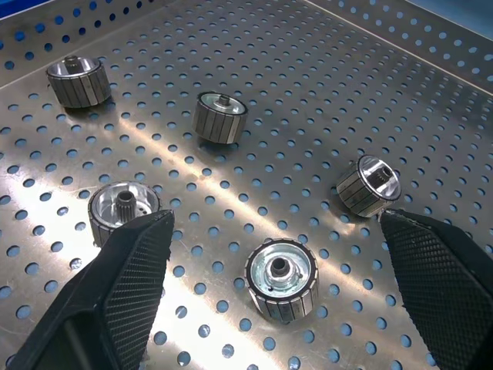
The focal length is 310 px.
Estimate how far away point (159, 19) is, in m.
0.307
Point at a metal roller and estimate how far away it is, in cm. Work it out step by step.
Position in the image: (78, 79)
Endpoints: (67, 56), (91, 105)
Span in pixels = √((91 − 67)² + (105 − 56)²) = 55 px
Actual span ≈ 3.7 cm
Depth = focal length × actual span ÷ span in pixels = 310 × 3.7 ÷ 55 = 20.9 cm
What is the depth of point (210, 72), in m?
0.277
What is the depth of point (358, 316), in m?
0.179
